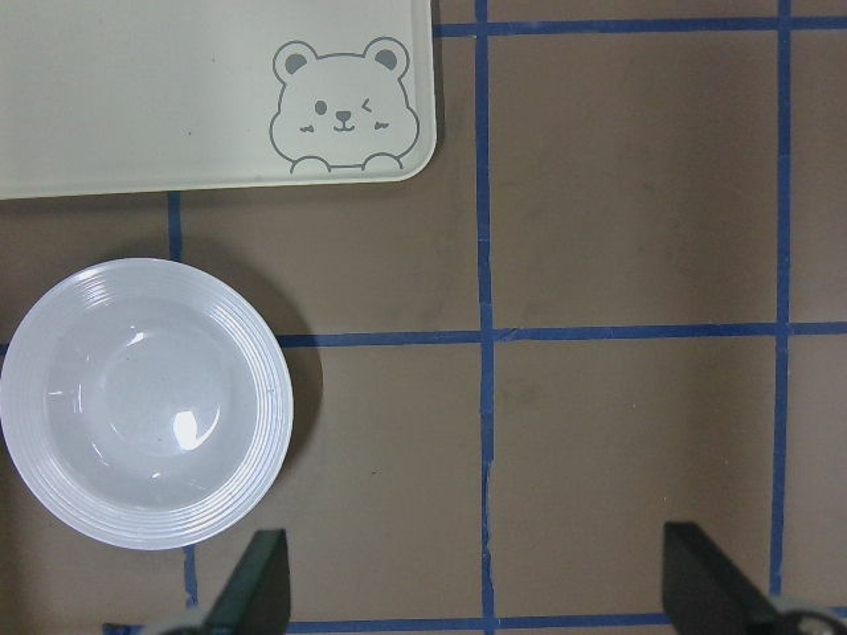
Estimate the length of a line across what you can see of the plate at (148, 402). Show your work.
Physical span ≈ 22.4 cm
Opposite edges: (146, 259), (146, 548)
Apparent span = 548 − 259 = 289 px
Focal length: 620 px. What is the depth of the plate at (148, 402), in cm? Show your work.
Distance from the camera = focal length × physical span ÷ apparent span = 620 × 22.4 ÷ 289 = 48.1 cm
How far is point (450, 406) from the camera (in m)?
0.500
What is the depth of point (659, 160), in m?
0.487
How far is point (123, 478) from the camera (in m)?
0.487
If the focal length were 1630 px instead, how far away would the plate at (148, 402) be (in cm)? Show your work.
Distance from the camera = focal length × physical span ÷ apparent span = 1630 × 22.4 ÷ 289 = 126.3 cm
